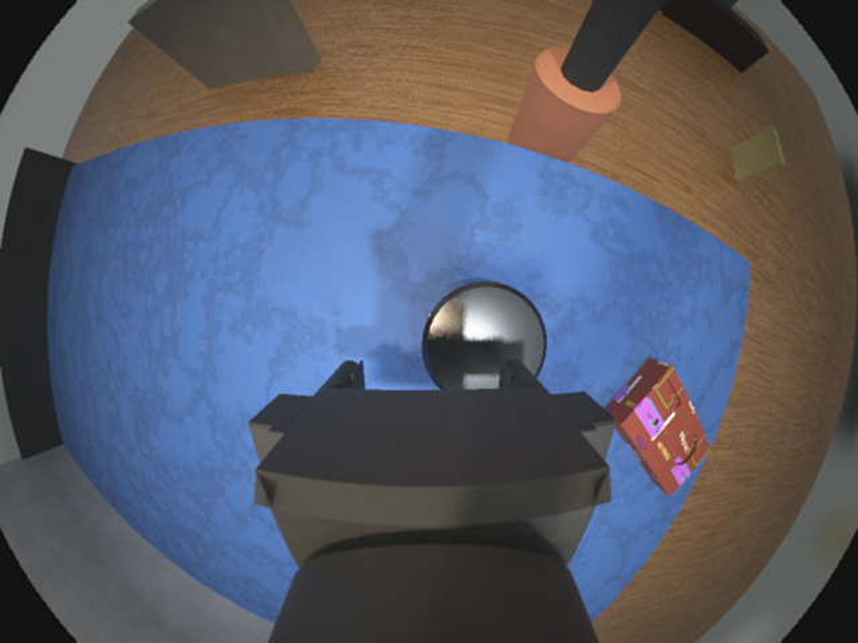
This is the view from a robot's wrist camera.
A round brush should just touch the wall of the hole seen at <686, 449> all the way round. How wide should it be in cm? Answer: 3.3 cm
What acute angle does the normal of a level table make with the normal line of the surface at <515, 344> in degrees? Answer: 0 deg
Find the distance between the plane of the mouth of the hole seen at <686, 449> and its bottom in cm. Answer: 0.5 cm
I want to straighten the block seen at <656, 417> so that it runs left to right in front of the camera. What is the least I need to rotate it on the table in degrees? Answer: 46 deg
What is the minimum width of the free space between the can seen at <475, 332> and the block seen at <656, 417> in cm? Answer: 8.6 cm
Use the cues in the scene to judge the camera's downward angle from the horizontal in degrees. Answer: 85 deg
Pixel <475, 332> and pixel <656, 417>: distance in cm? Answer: 17.3 cm
